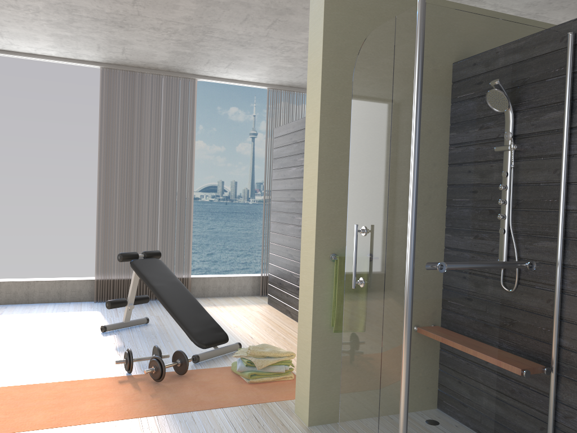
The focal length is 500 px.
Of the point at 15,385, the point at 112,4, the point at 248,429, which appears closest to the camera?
the point at 248,429

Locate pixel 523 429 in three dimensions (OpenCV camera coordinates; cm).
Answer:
(106, 96, 226)

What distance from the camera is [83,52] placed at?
210 inches

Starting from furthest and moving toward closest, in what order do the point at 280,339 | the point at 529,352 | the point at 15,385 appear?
the point at 280,339
the point at 15,385
the point at 529,352

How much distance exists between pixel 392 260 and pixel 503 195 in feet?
1.85

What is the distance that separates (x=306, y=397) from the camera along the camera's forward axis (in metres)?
2.83

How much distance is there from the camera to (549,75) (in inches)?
87.8

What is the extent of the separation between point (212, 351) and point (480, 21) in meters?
2.98

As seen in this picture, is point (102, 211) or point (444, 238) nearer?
point (444, 238)

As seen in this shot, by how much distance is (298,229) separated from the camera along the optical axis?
5.27 meters

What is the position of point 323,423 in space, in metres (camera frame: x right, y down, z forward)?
(0.20, 1.18, 2.84)

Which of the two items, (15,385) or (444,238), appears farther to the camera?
(15,385)

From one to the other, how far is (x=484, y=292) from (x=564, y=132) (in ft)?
2.73

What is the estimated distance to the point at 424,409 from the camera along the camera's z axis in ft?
6.73

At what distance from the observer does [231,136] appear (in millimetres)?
36085

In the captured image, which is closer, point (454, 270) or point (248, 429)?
point (454, 270)

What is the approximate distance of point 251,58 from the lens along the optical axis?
17.5 feet

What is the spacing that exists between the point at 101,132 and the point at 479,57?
477 cm

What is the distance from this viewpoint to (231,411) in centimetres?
298

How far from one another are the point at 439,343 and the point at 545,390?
2.19 feet

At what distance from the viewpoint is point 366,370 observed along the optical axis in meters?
2.28

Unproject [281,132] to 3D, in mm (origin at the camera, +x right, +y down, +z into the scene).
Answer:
(-82, -974, 5816)

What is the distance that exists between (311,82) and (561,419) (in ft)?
6.98
